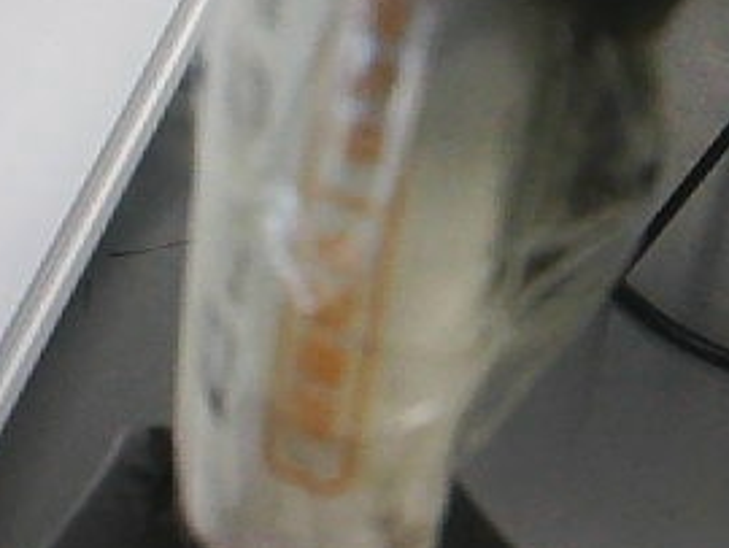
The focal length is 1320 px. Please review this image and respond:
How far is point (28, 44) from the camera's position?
0.415 meters

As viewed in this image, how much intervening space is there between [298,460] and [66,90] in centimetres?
37.4

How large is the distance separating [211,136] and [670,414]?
49.13 inches

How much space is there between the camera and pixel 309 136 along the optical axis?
0.224 ft

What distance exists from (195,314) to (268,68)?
0.65 inches

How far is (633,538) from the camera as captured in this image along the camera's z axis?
1.219 meters

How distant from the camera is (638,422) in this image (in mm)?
1270

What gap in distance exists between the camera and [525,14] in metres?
0.066

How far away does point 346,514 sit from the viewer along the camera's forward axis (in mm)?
79

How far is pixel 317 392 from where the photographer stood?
0.074 metres

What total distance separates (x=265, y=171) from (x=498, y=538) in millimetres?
45

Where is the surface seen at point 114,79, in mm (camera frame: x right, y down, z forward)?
(-86, -67, 450)

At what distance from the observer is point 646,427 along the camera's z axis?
1268 millimetres

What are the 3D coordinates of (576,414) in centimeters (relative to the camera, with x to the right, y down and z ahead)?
(19.8, 13.1, 126.7)

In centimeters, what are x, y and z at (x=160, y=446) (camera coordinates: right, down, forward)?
(-1.7, 1.4, 10.8)

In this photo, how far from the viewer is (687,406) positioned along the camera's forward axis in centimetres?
128.2
